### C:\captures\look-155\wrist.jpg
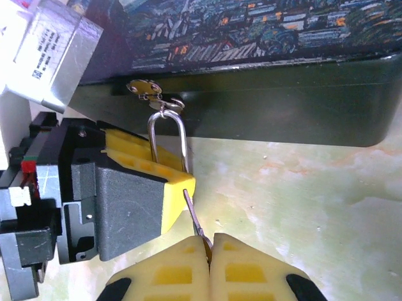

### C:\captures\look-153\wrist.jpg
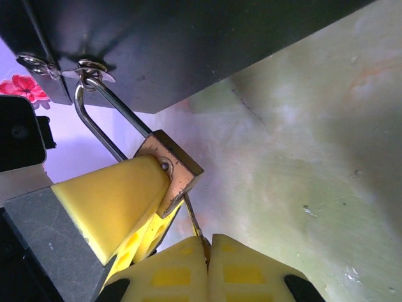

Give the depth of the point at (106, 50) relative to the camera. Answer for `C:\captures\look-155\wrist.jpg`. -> 15.7 cm
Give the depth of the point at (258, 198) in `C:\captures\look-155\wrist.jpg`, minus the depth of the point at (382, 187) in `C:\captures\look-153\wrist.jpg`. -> 9.5 cm
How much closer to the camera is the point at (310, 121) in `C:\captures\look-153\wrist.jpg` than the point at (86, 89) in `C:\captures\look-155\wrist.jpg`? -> 6.9 cm
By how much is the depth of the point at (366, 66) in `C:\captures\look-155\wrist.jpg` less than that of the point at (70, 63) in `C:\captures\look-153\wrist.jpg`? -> 2.2 cm
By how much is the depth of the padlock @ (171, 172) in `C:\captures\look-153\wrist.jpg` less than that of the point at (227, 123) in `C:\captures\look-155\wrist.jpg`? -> 6.6 cm
